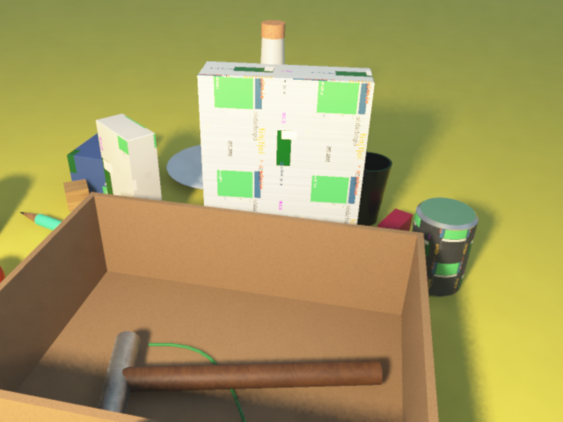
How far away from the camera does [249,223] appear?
624 mm

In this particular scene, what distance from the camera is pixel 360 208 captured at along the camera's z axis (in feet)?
2.648

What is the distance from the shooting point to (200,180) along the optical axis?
0.928 m

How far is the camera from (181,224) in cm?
64.3

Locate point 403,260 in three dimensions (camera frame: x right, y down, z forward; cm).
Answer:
(13.9, 5.7, 61.1)

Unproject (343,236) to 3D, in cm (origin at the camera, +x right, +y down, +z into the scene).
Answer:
(7.1, 3.0, 61.0)

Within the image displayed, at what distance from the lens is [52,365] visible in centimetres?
56.4

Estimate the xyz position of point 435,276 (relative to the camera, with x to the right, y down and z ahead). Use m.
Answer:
(0.192, 0.082, 0.667)

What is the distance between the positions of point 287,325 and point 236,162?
0.203 metres

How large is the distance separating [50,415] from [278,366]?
0.227m

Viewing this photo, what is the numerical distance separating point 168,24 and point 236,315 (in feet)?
5.303

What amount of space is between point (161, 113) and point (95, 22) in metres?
1.008

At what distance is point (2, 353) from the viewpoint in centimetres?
50.3

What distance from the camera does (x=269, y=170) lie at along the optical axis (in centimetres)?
62.6

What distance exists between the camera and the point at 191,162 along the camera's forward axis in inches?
38.66

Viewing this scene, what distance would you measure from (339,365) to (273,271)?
155 mm

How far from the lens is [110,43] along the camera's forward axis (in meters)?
1.721
